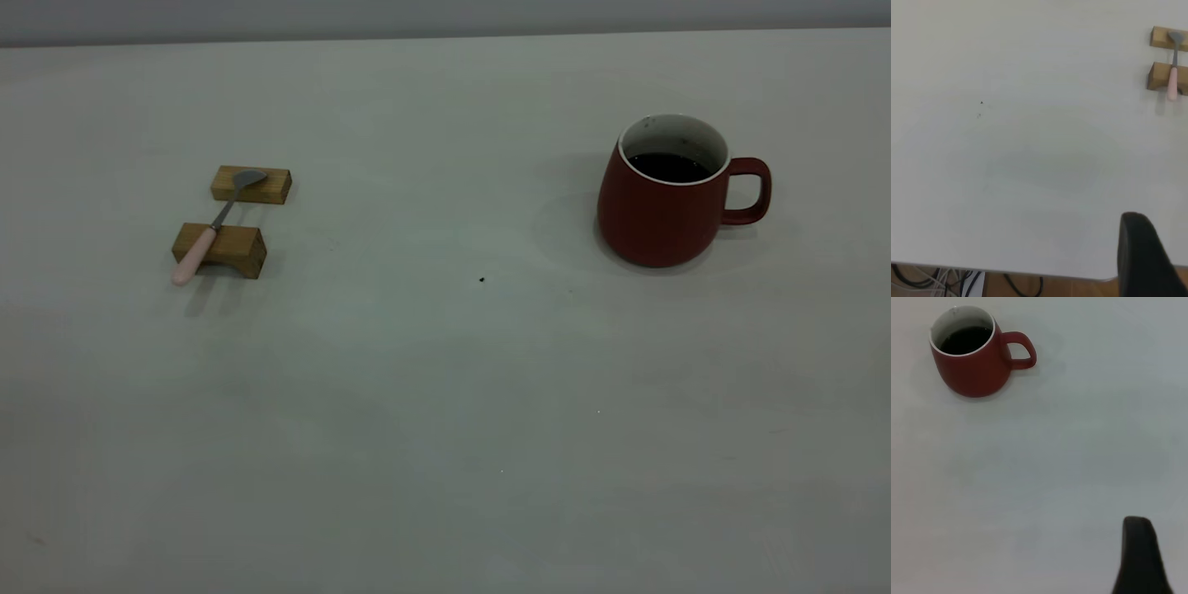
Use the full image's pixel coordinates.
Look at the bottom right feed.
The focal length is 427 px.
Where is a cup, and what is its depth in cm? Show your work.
Pixel: (973, 368)
Edge pixels: (951, 308), (1003, 385)
Apparent size = sqrt((1003 - 951)^2 + (385 - 308)^2) = 93 px
Real size: about 11.3 cm
Distance = focal length * real size / apparent size = 427 * 11.3 / 93 = 51.9 cm
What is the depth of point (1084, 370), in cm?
59.5
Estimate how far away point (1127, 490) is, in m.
0.509
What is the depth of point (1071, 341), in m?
0.620
